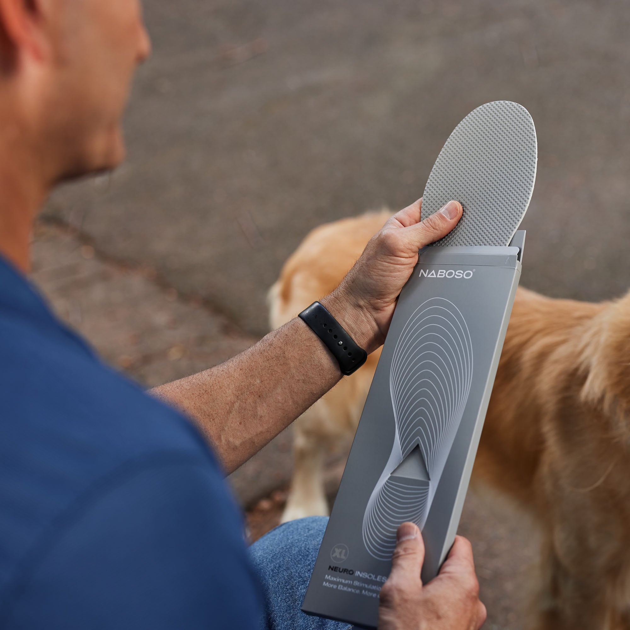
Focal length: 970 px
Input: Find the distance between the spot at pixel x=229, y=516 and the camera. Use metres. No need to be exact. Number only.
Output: 0.57
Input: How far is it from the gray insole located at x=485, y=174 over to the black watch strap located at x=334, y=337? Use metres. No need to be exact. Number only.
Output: 0.20
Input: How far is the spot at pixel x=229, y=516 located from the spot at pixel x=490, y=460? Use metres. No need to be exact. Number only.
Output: 0.70
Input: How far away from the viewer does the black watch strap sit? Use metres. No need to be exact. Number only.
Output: 0.90
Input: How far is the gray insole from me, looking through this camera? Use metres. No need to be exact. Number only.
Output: 0.84
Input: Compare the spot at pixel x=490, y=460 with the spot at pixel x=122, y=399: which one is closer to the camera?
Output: spot at pixel x=122, y=399
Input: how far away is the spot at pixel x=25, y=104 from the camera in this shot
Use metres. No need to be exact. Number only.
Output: 0.57
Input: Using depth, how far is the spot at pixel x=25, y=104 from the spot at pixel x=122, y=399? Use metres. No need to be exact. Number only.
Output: 0.18
